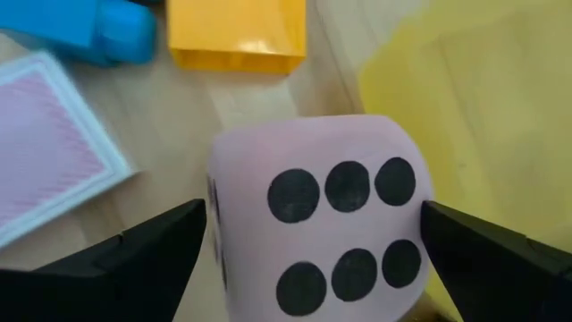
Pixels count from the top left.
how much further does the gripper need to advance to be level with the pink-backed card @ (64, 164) 2.4 cm.
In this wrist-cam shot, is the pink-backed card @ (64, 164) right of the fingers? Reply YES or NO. NO.
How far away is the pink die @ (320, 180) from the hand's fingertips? 1.9 cm.
